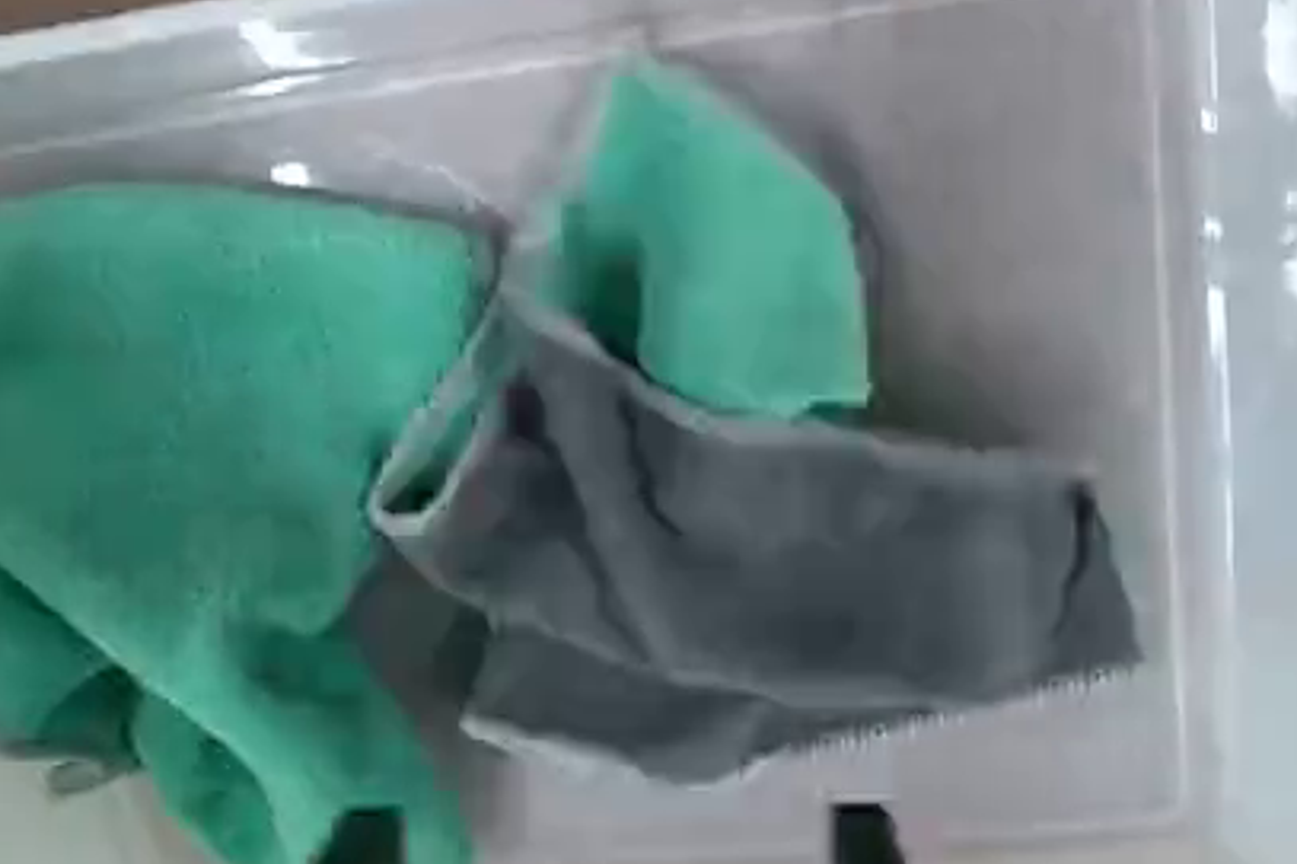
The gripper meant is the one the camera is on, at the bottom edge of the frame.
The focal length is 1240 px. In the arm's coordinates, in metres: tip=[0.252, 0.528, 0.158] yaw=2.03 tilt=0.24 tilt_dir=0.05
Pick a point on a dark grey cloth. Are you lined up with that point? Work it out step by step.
Dark grey cloth: pixel (712, 591)
Going straight down, the gripper lands at: (703, 501)
Gap right in the image ≈ 0.003 m
Gap up in the image ≈ -0.019 m
Image right, in the arm's axes = (cos(yaw), sin(yaw)) = (cos(2.03), sin(2.03)) = (-0.443, 0.896)
Image up, in the arm's axes = (-sin(yaw), cos(yaw)) = (-0.896, -0.443)
Move = gap right * image right + gap up * image up = 0.003 * (-0.443, 0.896) + (-0.019) * (-0.896, -0.443) = (0.016, 0.011) m
Goal = tip + move = (0.252, 0.528) + (0.016, 0.011) = (0.268, 0.539) m
Length of the move = sqrt(0.016^2 + 0.011^2) = 0.019 m
Lined up (within 0.02 m)? 0.019 < 0.02, so yes
